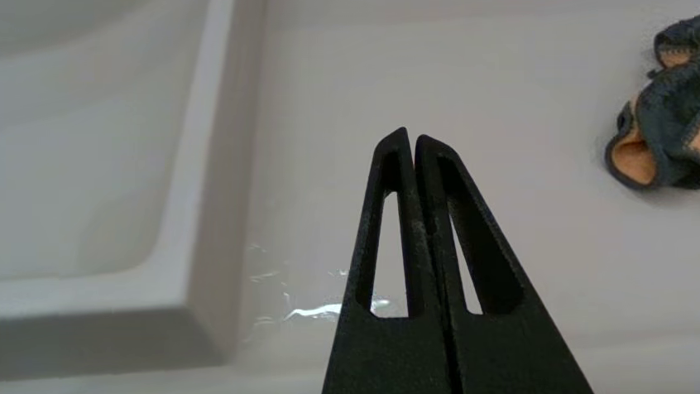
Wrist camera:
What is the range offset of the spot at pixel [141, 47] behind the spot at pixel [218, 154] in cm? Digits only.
18.4

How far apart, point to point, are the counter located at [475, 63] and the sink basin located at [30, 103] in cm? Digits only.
34.8

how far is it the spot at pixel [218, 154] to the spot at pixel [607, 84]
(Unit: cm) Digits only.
24.1

